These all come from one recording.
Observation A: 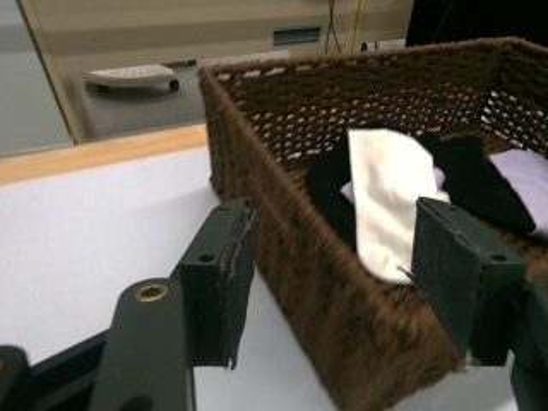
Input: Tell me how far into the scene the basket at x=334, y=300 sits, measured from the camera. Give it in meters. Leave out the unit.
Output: 0.191
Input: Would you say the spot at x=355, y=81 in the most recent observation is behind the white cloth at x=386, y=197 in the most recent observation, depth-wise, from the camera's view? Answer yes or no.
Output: Yes
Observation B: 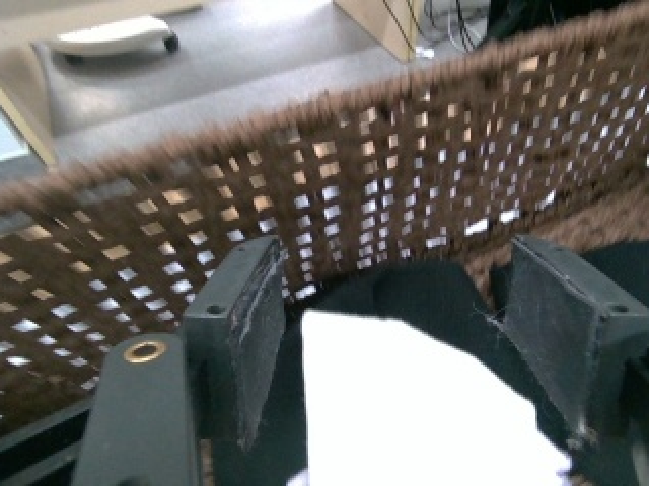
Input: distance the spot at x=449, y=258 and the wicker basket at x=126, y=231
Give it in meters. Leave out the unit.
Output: 0.164
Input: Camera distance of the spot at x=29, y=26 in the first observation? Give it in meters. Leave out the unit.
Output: 1.149
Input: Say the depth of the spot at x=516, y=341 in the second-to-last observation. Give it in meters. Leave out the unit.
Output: 0.068
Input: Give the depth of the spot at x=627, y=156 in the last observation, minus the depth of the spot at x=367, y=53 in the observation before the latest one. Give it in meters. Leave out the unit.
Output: -0.111
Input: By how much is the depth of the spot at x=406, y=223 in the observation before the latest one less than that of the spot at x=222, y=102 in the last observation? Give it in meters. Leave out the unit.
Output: 1.096
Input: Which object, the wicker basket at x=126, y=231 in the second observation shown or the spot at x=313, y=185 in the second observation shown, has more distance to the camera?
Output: spot at x=313, y=185 in the second observation shown
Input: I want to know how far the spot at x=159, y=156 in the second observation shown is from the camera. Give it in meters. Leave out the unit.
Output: 0.128
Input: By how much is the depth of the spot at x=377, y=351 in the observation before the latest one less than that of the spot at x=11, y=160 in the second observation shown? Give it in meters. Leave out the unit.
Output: 1.044
